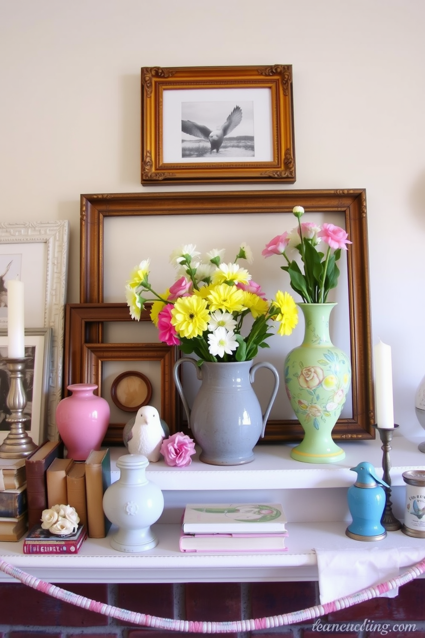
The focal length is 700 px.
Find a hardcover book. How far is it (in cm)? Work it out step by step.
Pixel: (233, 542)
Endpoints: (180, 543), (284, 542)
Apparent size = sqrt((284 - 180)^2 + (543 - 542)^2) = 104 px
Actual size: about 19.7 cm
Distance = focal length * actual size / apparent size = 700 * 19.7 / 104 = 132.6 cm
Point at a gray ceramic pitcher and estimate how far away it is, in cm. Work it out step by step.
Pixel: (227, 410)
Endpoints: (222, 363), (231, 464)
Apparent size = sqrt((231 - 222)^2 + (464 - 363)^2) = 101 px
Actual size: about 20.9 cm
Distance = focal length * actual size / apparent size = 700 * 20.9 / 101 = 144.9 cm
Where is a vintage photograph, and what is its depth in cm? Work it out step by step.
Pixel: (217, 124)
Endpoints: (142, 125), (292, 123)
Apparent size = sqrt((292 - 142)^2 + (125 - 123)^2) = 150 px
Actual size: about 36.0 cm
Distance = focal length * actual size / apparent size = 700 * 36.0 / 150 = 168.0 cm
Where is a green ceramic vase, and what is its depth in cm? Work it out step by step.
Pixel: (316, 386)
Endpoints: (316, 304), (318, 462)
Apparent size = sqrt((318 - 316)^2 + (462 - 304)^2) = 158 px
Actual size: about 33.3 cm
Distance = focal length * actual size / apparent size = 700 * 33.3 / 158 = 147.5 cm
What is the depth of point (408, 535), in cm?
136.9
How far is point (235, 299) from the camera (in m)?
1.38
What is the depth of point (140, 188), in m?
1.69
